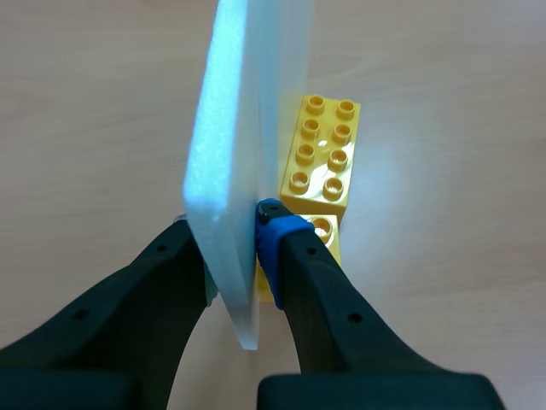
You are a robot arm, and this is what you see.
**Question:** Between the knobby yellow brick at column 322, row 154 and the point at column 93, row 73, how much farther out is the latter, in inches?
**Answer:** ~2.6 inches

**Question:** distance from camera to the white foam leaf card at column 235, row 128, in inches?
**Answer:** ~2.7 inches

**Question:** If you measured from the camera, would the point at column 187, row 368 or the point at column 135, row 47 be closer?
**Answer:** the point at column 187, row 368

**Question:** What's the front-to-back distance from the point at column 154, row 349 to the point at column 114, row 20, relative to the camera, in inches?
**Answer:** ~7.1 inches

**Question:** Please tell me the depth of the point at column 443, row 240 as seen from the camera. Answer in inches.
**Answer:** ~7.0 inches

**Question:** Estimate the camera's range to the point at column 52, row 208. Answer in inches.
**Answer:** ~7.4 inches

